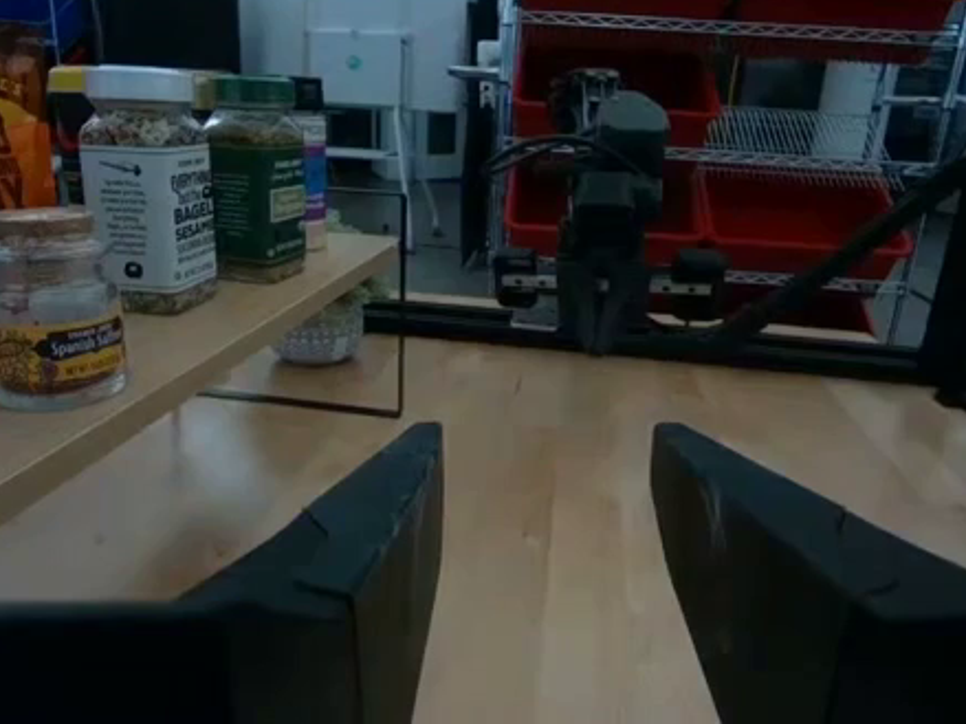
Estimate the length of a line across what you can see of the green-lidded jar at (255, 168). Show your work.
Actual size ≈ 10.3 cm
Edge pixels: (251, 78), (261, 280)
Apparent size = sqrt((261 - 251)^2 + (280 - 78)^2) = 202 px
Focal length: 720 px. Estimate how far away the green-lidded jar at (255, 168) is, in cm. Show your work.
Distance = focal length * actual size / apparent size = 720 * 10.3 / 202 = 36.7 cm
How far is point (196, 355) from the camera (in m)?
0.275
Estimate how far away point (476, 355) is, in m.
0.715
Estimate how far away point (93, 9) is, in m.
4.352
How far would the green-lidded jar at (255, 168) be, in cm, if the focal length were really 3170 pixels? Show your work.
Distance = focal length * actual size / apparent size = 3170 * 10.3 / 202 = 161.6 cm
